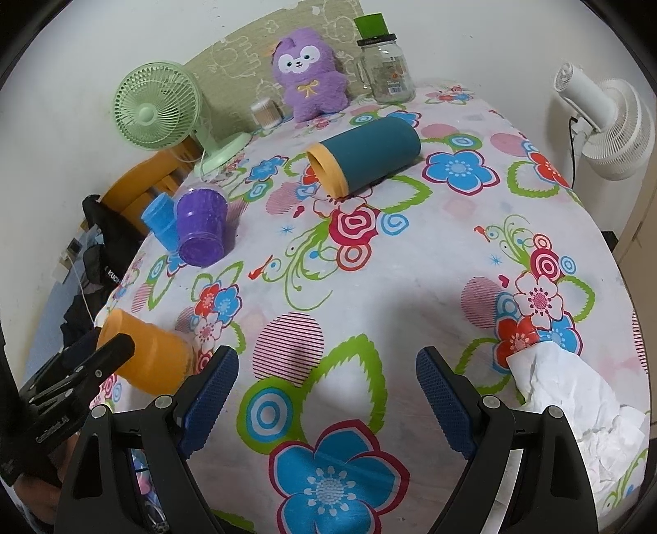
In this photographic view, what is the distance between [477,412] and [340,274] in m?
0.146

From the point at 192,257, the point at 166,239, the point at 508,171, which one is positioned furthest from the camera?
the point at 166,239

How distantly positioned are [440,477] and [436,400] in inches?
2.38

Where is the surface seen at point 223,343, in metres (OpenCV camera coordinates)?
(-0.088, 0.054, 0.199)

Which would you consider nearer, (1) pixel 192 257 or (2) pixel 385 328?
(2) pixel 385 328

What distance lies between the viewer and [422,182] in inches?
8.71

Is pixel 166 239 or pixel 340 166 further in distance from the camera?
pixel 166 239

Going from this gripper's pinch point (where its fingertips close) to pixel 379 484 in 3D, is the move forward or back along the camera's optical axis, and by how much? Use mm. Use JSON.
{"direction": "back", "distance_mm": 26}

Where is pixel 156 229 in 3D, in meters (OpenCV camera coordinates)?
(-0.240, -0.072, 0.293)

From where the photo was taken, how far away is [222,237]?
0.261m

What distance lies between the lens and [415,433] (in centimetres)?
11.4

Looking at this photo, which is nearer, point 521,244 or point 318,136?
point 521,244

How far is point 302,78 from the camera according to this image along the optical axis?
378 millimetres

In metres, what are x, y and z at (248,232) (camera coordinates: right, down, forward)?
(-0.090, -0.056, 0.280)

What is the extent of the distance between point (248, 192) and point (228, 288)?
17.6 cm

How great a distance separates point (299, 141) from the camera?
39.2 cm

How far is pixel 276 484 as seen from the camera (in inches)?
4.70

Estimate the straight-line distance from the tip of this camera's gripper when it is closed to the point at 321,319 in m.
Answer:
0.051

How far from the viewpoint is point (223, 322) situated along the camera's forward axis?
214mm

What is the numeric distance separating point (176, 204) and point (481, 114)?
44.7cm

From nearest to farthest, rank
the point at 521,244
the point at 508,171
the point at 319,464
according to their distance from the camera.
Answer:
1. the point at 319,464
2. the point at 521,244
3. the point at 508,171

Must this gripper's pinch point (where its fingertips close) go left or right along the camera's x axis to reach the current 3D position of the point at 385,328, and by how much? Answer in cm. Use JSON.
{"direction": "right", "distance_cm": 3.6}

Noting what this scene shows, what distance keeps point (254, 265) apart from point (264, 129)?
0.473 metres

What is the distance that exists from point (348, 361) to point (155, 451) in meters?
0.125

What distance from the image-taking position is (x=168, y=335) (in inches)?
7.25

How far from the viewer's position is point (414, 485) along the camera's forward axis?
96 mm

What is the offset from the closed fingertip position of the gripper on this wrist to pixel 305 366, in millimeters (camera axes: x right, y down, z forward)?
(-16, 21, 34)
